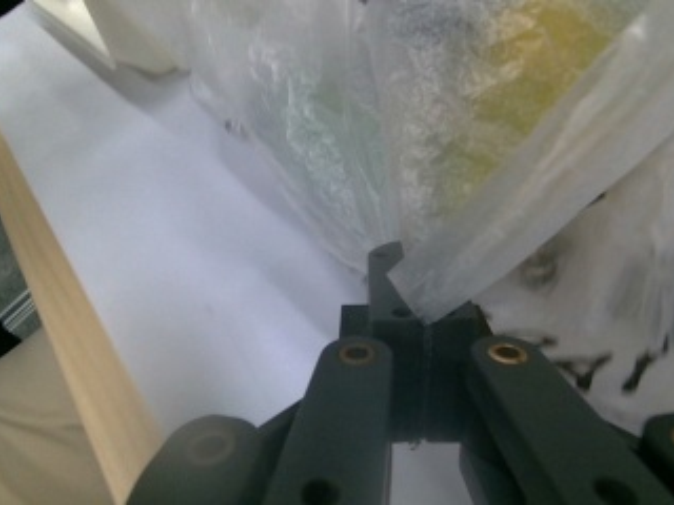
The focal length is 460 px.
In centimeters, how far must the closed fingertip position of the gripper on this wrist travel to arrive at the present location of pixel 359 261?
4.9

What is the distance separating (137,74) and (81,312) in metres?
0.164

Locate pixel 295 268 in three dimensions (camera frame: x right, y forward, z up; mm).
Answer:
(-15, 174, -6)

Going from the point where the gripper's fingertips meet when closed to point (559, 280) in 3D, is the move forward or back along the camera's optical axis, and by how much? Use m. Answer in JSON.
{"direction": "forward", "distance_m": 0.022}

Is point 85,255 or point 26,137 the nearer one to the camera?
point 85,255

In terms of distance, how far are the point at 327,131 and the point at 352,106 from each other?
0.50 inches

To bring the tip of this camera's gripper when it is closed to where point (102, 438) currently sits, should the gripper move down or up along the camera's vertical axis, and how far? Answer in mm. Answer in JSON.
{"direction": "down", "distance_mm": 66}

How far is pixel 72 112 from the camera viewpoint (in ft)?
1.011

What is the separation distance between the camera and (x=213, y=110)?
0.816 feet

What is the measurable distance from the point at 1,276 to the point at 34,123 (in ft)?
4.529

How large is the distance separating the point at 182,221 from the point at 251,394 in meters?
0.094

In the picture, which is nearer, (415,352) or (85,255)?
(415,352)

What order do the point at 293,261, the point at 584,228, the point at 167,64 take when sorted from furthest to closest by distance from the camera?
the point at 167,64
the point at 293,261
the point at 584,228

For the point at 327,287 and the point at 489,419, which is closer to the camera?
the point at 489,419

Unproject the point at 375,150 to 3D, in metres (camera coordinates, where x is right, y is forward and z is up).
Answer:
(0.013, 0.150, 0.034)

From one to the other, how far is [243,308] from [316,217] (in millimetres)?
44

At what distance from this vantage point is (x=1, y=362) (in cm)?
35.2

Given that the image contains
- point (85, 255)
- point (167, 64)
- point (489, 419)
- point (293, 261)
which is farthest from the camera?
point (167, 64)

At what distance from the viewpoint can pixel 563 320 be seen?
12.5 cm

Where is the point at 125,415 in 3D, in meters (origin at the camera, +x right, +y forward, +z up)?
(-0.082, 0.182, -0.063)

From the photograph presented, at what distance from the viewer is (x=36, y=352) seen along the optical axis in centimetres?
33.7

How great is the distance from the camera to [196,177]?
0.225 m

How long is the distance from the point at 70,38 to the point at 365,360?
0.421 metres

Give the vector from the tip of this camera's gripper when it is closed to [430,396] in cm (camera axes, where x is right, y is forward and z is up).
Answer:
(0.2, -2.9, -2.0)

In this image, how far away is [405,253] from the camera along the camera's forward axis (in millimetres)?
114

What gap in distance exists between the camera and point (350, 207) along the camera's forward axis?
158 millimetres

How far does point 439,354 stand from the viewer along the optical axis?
3.16 inches
